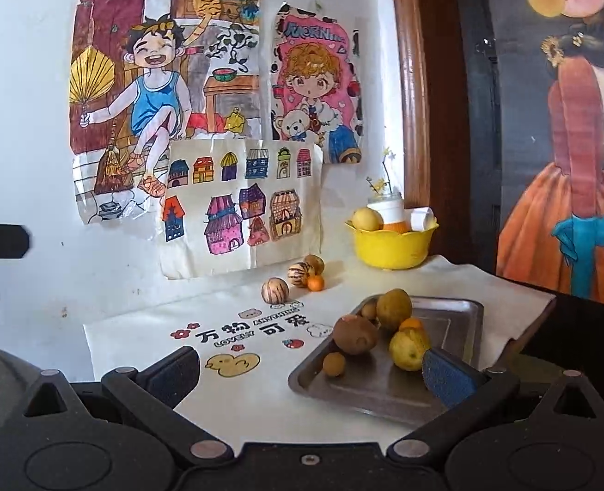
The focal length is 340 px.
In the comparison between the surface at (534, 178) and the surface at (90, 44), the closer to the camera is the surface at (90, 44).
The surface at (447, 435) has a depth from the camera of 5.5 cm.
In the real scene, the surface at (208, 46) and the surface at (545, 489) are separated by 71.4 cm, point to point.
